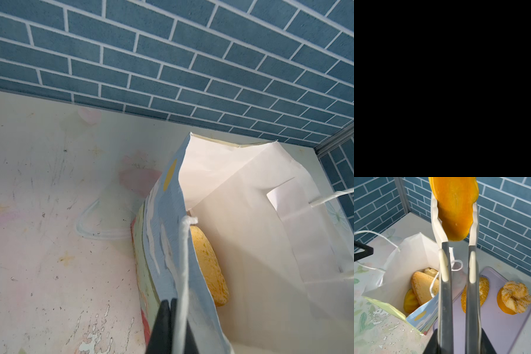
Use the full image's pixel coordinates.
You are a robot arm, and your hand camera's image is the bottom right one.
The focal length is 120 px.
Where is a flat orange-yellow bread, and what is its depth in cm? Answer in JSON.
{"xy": [454, 196], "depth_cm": 13.1}
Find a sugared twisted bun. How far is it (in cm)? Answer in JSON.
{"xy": [515, 298], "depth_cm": 49.6}
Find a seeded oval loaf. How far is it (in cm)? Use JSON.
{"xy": [484, 289], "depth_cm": 50.8}
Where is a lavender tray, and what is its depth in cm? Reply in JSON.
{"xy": [496, 325], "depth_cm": 48.7}
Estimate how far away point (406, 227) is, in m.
0.74
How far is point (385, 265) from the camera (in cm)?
29.7
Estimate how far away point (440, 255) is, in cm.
9.7
